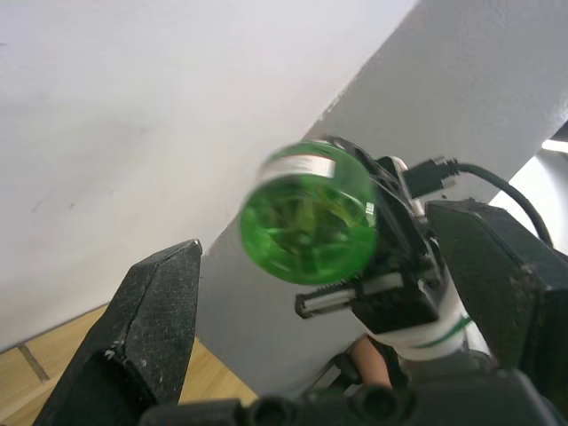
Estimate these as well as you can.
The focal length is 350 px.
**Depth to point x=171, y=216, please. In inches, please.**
15.2 inches

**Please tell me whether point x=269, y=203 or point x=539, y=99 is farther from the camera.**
point x=539, y=99

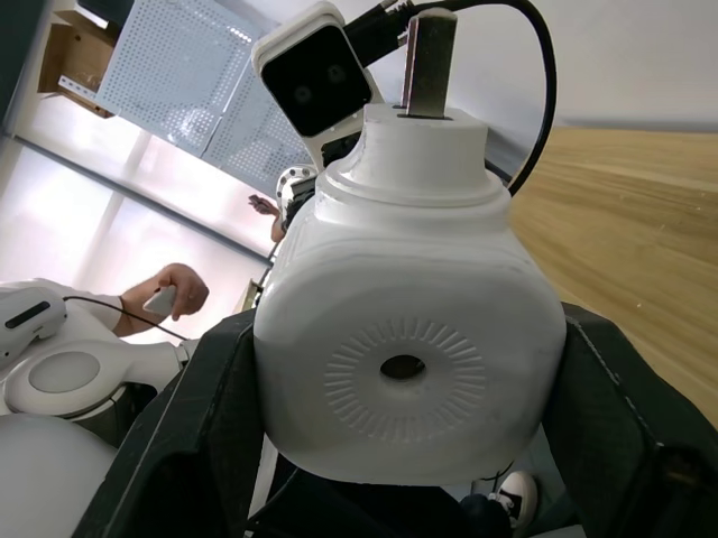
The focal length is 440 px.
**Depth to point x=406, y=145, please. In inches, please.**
2.9 inches

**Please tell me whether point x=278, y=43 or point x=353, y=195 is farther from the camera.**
point x=278, y=43

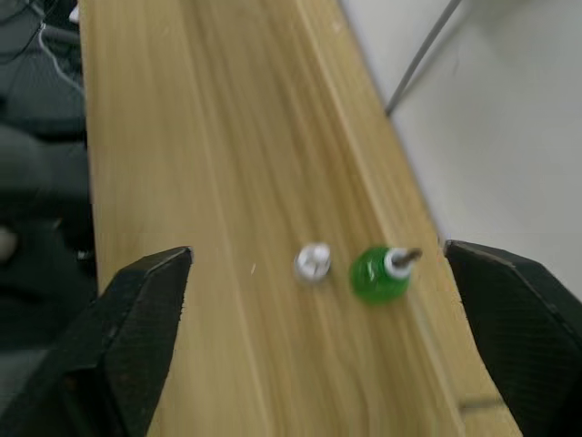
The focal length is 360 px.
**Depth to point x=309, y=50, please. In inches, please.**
16.0 inches

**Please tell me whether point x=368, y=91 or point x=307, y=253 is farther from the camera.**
point x=368, y=91

